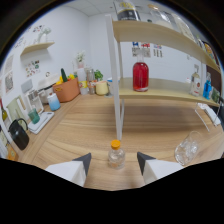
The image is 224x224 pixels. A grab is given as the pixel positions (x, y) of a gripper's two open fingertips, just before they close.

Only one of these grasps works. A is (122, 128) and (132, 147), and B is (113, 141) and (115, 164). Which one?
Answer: B

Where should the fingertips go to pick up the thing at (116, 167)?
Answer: [[105, 156], [130, 150]]

